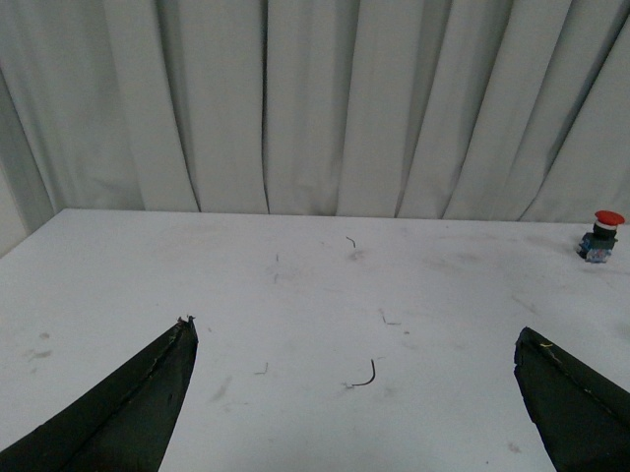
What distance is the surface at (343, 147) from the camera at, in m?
Its depth is about 0.629 meters.

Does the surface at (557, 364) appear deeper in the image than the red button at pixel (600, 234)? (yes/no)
no

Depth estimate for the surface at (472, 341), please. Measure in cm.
Around 45.5 centimeters.

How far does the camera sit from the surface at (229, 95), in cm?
Approximately 56.7 centimeters.

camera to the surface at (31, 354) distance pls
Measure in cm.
Approximately 41.5 centimeters.

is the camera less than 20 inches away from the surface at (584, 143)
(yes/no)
no

